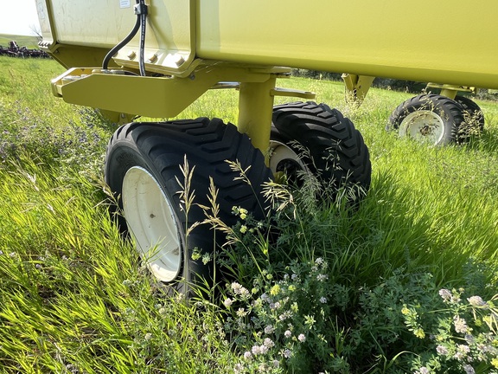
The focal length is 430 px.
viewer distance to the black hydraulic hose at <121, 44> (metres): 2.0
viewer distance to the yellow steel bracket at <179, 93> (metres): 2.0
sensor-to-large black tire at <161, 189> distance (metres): 2.1
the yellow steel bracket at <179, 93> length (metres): 1.2
